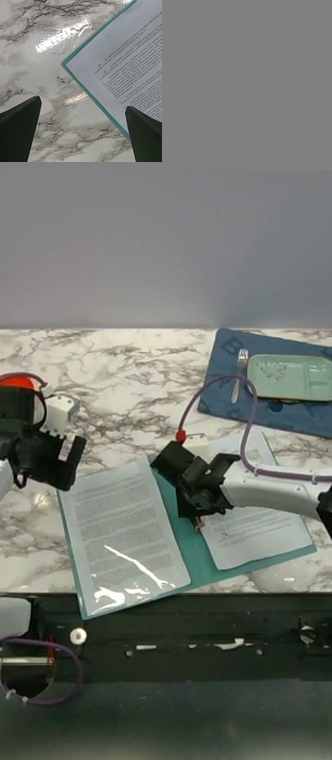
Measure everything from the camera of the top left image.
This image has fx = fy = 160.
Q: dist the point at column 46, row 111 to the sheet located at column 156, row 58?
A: 19.8 cm
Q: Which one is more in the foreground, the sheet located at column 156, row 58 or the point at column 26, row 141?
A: the point at column 26, row 141
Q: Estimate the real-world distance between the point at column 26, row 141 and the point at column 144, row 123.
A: 8.6 cm
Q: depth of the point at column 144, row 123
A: 9.9 cm
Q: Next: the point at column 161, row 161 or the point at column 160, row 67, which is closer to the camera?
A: the point at column 161, row 161
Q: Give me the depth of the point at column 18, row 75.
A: 26.4 cm
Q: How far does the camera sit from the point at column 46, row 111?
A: 27.8 cm
